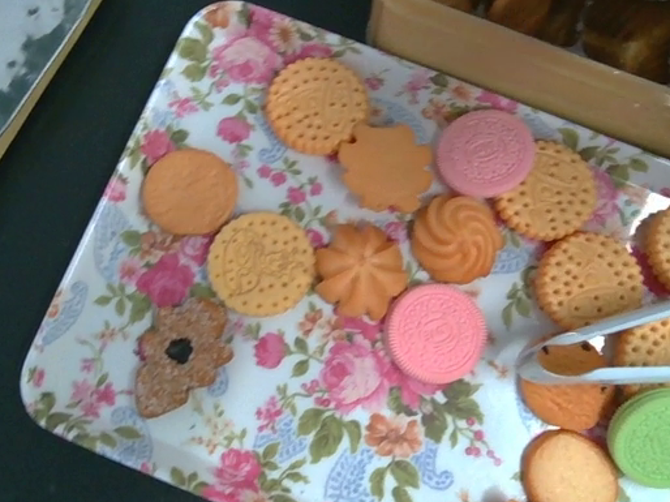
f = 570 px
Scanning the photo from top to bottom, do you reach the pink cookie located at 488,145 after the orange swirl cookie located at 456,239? no
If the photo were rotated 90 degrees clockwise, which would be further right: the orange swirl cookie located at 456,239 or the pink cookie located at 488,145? the pink cookie
